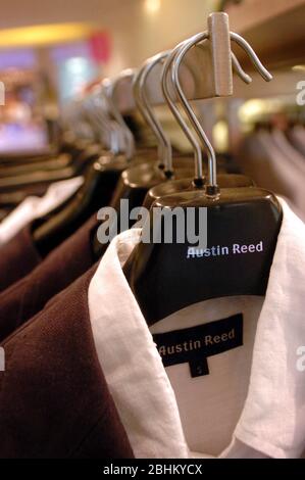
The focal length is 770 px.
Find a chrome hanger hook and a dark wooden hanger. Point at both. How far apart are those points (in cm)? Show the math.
Chrome hanger hook: pixel (188, 107), depth ≈ 46.8 cm
Dark wooden hanger: pixel (223, 232), depth ≈ 45.7 cm
Offset in the image plane ≈ 7.9 cm
Depth offset = 46.8 - 45.7 = 1.1 cm
Total distance = sqrt(offset in the image plane^2 + depth offset^2) = sqrt(7.9^2 + 1.1^2) = 8.0 cm
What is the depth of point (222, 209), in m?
0.452
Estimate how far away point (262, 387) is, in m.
0.455
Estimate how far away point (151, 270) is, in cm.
45.8
